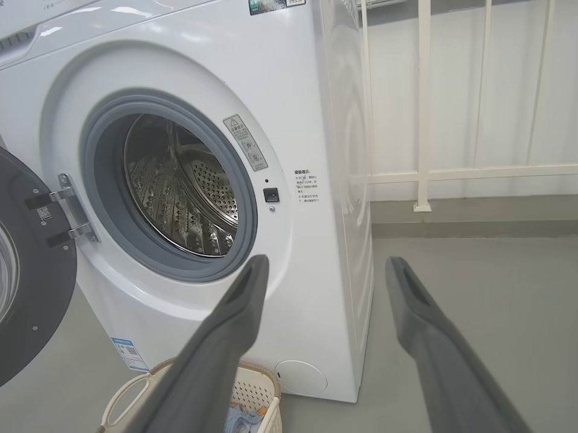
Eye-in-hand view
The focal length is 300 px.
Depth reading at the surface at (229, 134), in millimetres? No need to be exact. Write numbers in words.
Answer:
four hundred fourteen millimetres
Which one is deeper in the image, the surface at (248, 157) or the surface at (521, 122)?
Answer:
the surface at (521, 122)
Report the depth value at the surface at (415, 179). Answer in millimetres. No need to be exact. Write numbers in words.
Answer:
one thousand eighty-two millimetres
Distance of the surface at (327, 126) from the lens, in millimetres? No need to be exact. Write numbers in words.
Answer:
three hundred fifty-eight millimetres
